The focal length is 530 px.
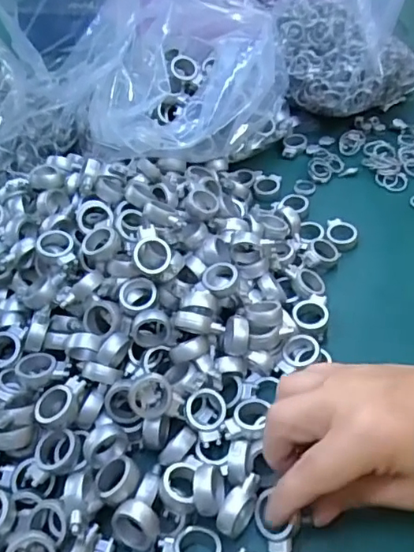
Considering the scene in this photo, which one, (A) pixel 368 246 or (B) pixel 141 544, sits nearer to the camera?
(B) pixel 141 544

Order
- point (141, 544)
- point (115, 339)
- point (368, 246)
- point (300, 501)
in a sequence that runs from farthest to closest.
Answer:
1. point (368, 246)
2. point (115, 339)
3. point (141, 544)
4. point (300, 501)

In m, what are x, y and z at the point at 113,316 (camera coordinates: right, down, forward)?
(-0.062, 0.026, 0.361)

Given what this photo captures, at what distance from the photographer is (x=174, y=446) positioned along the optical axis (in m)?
0.331

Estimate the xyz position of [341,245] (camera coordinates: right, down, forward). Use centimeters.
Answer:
(11.3, -2.6, 43.5)

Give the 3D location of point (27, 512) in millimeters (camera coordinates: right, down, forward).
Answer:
(-102, 134, 319)

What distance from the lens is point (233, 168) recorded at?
1.701ft

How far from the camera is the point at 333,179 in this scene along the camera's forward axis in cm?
50.0

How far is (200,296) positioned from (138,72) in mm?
286

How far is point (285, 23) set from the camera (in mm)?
520

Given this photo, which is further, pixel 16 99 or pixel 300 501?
pixel 16 99

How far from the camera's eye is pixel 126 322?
0.366 meters

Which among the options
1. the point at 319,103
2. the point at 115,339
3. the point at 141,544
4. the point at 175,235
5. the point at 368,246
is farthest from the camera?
the point at 319,103

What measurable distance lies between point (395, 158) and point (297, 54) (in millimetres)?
147

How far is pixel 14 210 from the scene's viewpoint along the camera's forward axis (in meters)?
0.412

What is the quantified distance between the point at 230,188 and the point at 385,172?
0.493 ft

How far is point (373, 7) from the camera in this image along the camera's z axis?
48.9 cm

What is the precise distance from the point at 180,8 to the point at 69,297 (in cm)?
34.5

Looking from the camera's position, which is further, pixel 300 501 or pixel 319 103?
pixel 319 103

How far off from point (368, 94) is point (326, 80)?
4.4 cm

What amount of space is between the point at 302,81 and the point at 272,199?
5.34 inches

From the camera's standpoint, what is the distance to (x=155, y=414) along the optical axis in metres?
0.337

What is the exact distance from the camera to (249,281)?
396 mm
